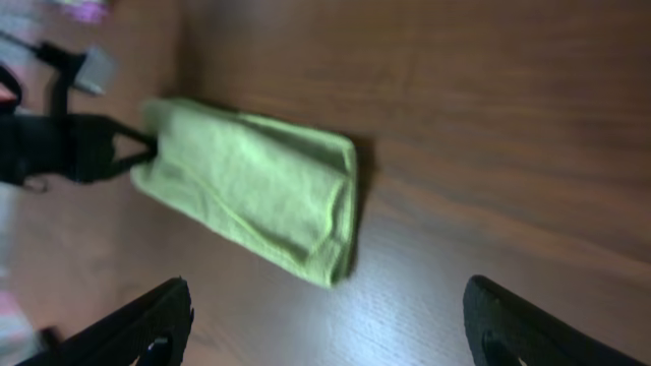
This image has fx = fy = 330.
The off-center distance of the cloth at <254, 173> from the gripper centerline is 6 cm left.
Along the camera's viewing axis, the cloth at <254, 173> is 30 cm out.
